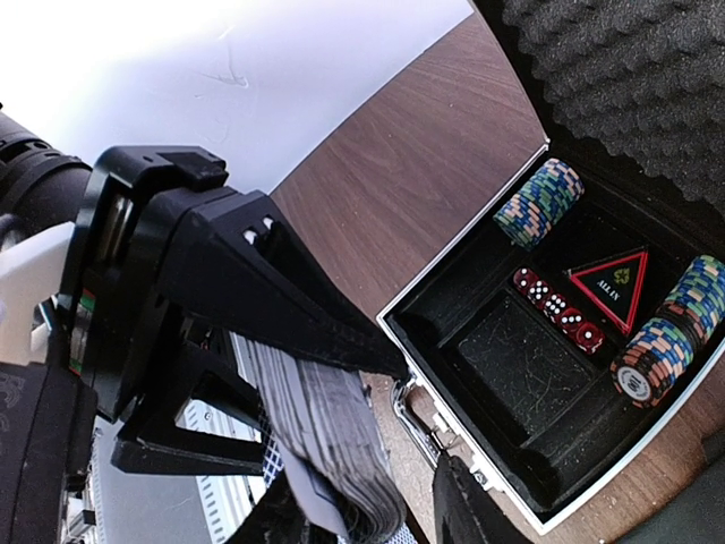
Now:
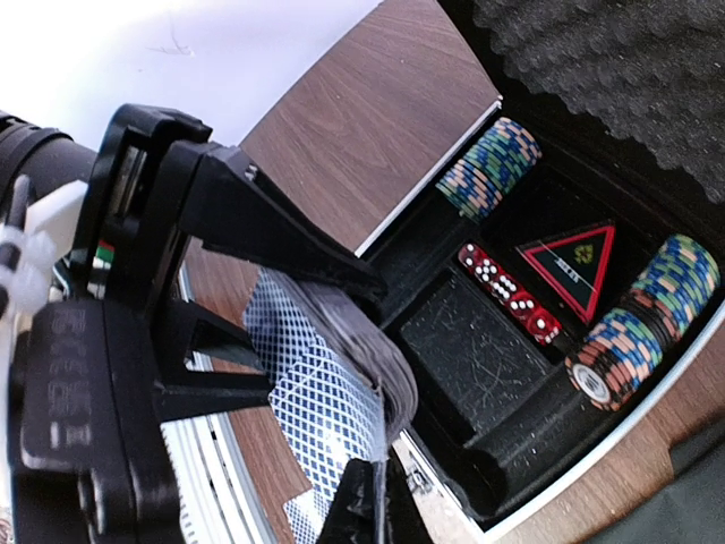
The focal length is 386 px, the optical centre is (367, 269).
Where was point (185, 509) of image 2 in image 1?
[219, 523]
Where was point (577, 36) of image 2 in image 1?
[621, 90]
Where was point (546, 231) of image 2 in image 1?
[589, 257]
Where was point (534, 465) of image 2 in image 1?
[583, 462]
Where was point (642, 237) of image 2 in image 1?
[672, 260]
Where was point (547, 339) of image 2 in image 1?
[593, 349]
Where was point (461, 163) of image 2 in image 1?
[517, 197]
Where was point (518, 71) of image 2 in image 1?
[565, 118]
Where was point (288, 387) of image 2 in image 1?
moved
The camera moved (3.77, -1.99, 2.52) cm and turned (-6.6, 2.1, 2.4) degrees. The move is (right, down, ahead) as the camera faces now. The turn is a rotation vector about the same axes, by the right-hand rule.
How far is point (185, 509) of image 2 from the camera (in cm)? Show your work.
In image 1: (219, 523)
Lens distortion: too large to triangulate
Depth by eye ≈ 33.7 cm
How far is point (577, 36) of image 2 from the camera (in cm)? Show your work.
In image 1: (621, 90)
Lens distortion: too large to triangulate
Depth by eye ≈ 13.5 cm
